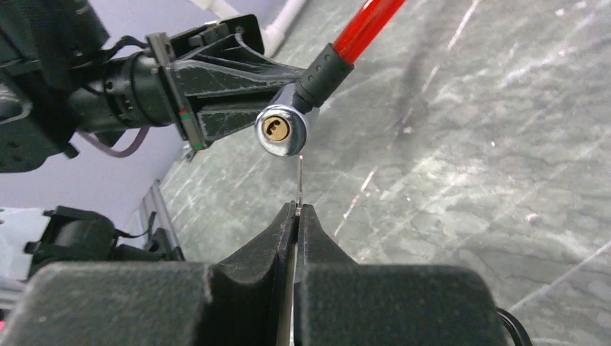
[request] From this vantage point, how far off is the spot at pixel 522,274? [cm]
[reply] roughly 15.5 cm
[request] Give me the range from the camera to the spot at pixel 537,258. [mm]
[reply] roughly 154 mm
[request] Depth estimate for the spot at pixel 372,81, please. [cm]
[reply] roughly 30.9 cm
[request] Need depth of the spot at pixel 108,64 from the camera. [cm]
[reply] roughly 23.5 cm
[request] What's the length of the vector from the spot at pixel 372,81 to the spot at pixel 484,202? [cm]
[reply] roughly 17.0 cm
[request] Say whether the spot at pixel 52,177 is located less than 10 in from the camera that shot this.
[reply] no
